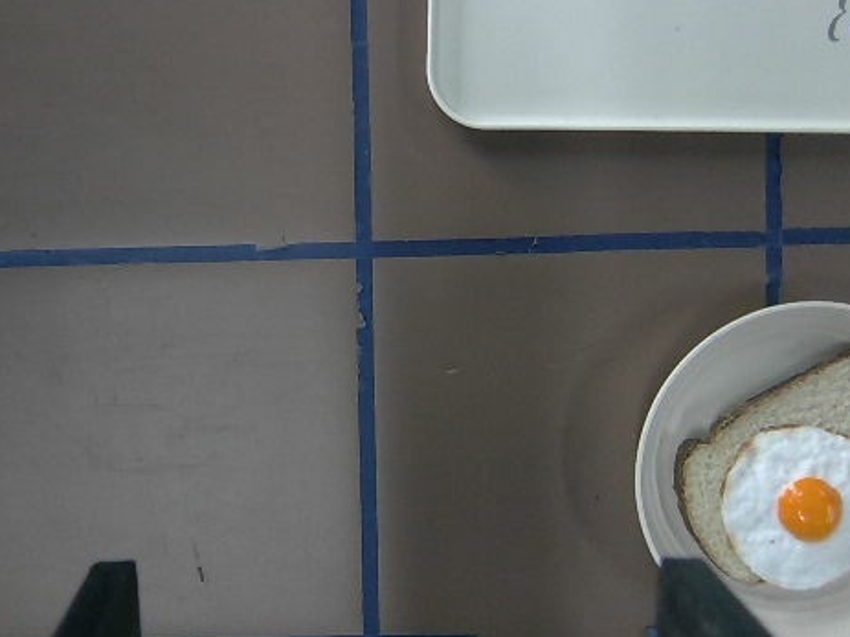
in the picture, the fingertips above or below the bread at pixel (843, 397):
below
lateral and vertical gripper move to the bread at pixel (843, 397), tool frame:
right: 28 centimetres and down: 4 centimetres
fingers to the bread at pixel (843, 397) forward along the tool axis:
32 centimetres
